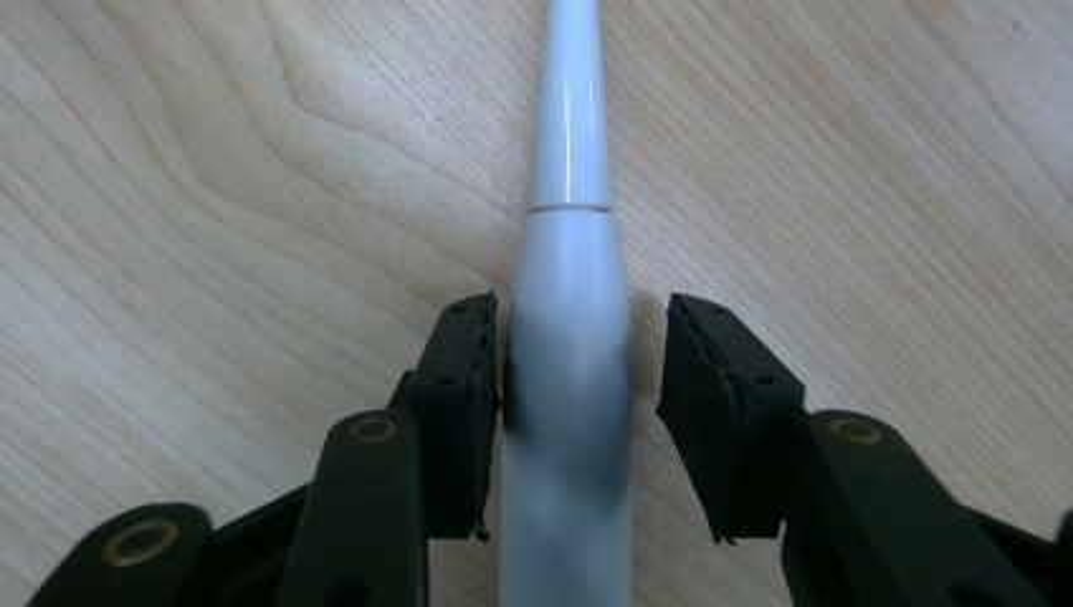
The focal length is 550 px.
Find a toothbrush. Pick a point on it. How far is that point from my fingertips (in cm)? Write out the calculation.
Where the fingertips would meet: pixel (579, 335), depth ≈ 11.2 cm
Toothbrush: pixel (568, 499), depth ≈ 8.4 cm
Forward = object depth − fingertip depth = 8.4 − 11.2 = -2.8 cm
Right of the fingertips ≈ -0.4 cm
Down from the fingertips ≈ 2.4 cm
Straight-line distance = √(forward² + right² + down²) = √((-2.8)² + (-0.4)² + 2.4²) = 3.7 cm
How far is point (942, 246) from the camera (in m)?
0.118
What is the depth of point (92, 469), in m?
0.111
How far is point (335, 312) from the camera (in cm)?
11.3
